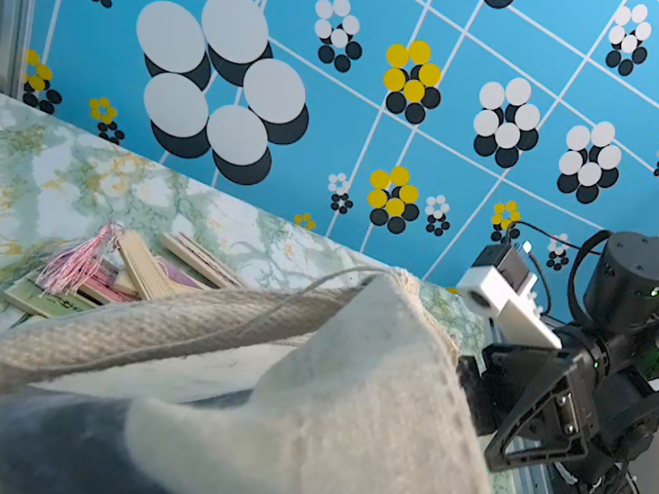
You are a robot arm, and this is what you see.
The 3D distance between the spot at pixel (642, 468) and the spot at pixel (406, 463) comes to 29.7 in.
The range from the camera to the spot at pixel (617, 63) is 26.1 in.
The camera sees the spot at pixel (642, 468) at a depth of 25.7 in.
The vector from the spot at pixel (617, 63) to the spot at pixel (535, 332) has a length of 17.7 in.
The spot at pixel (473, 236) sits 31.9 in from the camera.
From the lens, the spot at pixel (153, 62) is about 29.6 in away.
